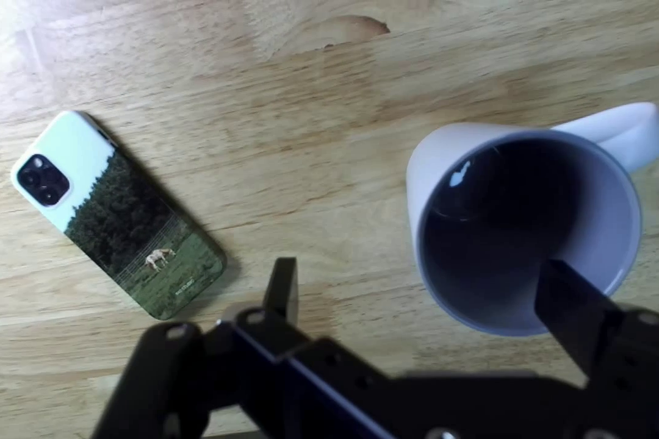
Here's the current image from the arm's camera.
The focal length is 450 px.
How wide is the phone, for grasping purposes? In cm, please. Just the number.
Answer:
7.6
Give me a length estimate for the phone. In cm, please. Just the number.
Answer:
14.9
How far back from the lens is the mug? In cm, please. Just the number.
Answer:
28.0
